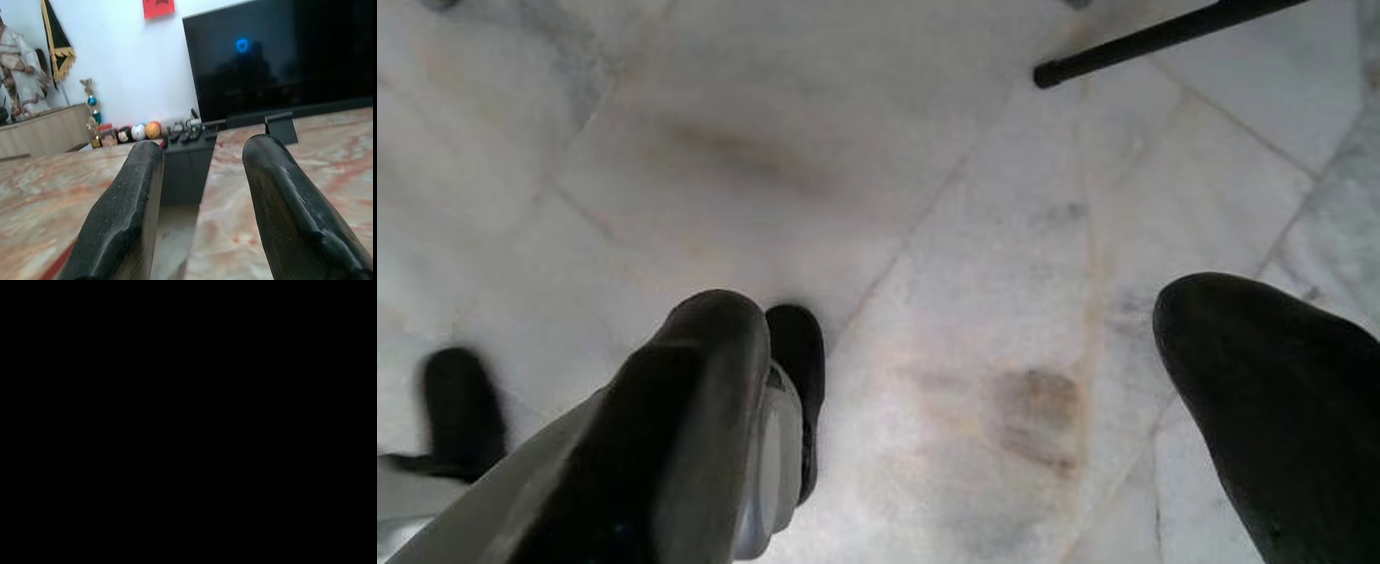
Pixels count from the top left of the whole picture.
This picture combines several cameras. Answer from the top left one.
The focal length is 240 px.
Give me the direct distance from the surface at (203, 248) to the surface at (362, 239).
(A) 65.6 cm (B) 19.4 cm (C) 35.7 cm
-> B
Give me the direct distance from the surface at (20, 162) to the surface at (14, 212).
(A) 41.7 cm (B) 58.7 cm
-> B
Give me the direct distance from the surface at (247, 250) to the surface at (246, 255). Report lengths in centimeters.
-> 0.7 cm
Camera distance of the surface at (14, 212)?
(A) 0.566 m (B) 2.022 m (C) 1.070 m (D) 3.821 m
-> A
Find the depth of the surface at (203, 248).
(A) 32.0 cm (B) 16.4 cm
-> A
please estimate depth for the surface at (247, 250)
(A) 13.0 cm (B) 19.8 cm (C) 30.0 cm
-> C
